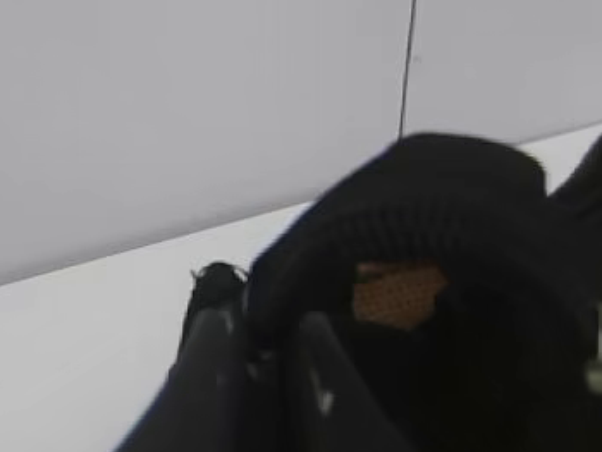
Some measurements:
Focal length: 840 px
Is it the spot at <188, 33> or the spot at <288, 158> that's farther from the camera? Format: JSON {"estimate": "spot at <288, 158>"}
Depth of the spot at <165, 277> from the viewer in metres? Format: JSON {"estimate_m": 0.508}
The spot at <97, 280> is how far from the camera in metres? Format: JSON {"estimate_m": 0.504}
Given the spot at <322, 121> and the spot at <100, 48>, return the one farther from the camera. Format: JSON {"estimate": "spot at <322, 121>"}
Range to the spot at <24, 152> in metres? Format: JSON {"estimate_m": 0.466}
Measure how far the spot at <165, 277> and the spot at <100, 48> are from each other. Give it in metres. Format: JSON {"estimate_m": 0.142}
